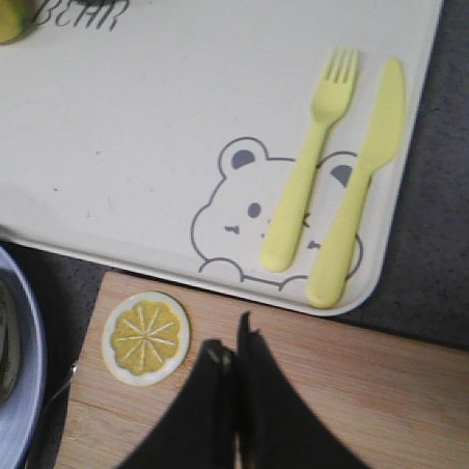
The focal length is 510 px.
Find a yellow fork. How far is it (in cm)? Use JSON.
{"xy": [333, 93], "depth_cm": 34.5}
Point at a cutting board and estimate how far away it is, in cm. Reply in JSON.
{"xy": [450, 422], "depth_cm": 27.5}
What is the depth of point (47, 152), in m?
0.390
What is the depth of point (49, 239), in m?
0.371
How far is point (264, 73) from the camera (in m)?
0.367
